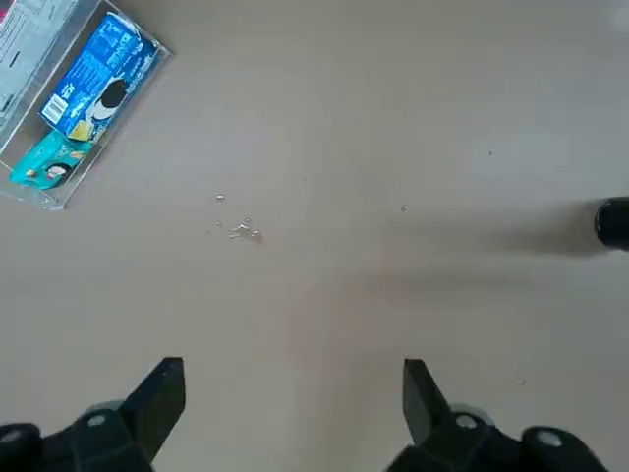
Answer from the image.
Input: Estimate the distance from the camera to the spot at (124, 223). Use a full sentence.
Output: From where the picture was taken, the spot at (124, 223) is about 62.8 centimeters away.
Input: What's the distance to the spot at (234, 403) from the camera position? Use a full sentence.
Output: Relative to the camera, the spot at (234, 403) sits at a depth of 67.1 centimeters.
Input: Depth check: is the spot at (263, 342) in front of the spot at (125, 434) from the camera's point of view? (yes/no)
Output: No.
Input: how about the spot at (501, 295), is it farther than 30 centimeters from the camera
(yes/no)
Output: Yes.
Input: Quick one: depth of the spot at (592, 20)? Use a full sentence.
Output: The camera depth at the spot at (592, 20) is 57.4 centimeters.
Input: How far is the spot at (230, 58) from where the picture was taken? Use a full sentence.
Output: The camera is separated from the spot at (230, 58) by 58.9 centimeters.
